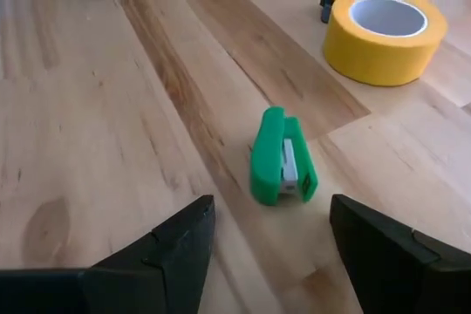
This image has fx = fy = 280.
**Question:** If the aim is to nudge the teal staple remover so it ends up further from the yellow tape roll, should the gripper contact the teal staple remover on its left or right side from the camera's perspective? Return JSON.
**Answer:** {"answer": "right"}

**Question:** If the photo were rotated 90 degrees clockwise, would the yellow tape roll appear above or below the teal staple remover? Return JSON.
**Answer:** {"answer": "below"}

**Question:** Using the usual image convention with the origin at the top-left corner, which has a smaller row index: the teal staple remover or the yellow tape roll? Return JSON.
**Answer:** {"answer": "the yellow tape roll"}

